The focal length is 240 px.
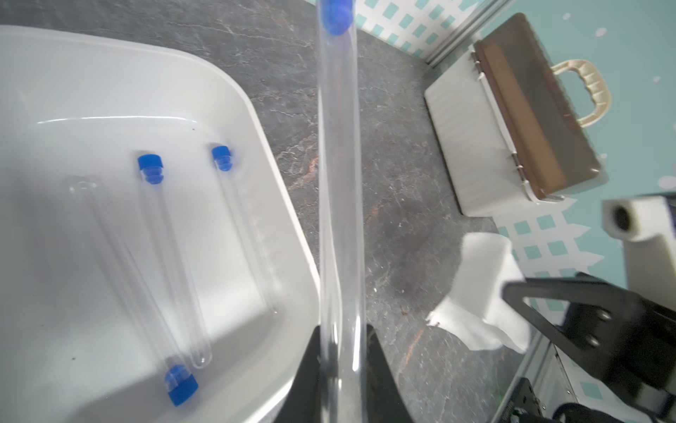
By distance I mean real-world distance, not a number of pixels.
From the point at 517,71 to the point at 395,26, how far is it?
0.299 metres

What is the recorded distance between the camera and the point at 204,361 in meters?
0.179

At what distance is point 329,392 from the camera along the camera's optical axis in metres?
0.068

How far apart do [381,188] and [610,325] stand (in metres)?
0.266

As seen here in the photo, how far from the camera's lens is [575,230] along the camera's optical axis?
20.54 inches

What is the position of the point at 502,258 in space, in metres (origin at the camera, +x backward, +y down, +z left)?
(-0.220, 0.046, -0.150)

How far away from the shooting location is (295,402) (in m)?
0.060

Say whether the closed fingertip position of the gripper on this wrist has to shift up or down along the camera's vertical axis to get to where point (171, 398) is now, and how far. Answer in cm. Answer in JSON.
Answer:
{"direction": "down", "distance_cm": 7.1}

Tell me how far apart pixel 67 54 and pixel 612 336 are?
0.414 meters

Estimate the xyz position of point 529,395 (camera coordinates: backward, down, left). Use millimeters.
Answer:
(-420, 318, -336)

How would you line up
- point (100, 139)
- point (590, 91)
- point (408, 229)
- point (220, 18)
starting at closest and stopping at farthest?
point (100, 139) → point (220, 18) → point (408, 229) → point (590, 91)

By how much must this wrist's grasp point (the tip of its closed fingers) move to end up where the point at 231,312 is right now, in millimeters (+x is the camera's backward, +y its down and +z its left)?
(-106, 34, 93)

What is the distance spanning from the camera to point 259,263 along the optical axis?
226mm

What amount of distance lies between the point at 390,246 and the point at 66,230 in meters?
0.319

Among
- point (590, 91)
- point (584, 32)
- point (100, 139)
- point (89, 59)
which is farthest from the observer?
point (584, 32)

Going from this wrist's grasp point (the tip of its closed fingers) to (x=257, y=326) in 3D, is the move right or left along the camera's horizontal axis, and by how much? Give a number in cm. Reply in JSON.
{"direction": "left", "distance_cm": 7.4}

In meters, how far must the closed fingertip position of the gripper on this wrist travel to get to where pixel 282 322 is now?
0.137

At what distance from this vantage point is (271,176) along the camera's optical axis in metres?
0.198

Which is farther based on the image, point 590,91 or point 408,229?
point 590,91

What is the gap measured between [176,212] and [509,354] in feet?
1.882

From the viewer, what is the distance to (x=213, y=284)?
20.0 centimetres

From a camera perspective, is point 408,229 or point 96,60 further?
point 408,229

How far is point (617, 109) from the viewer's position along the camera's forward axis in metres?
0.461

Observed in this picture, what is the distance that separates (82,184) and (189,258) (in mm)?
86

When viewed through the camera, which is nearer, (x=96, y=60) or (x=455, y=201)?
(x=96, y=60)

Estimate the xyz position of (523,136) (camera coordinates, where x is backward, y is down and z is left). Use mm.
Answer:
(-420, -115, -324)

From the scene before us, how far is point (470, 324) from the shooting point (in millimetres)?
240
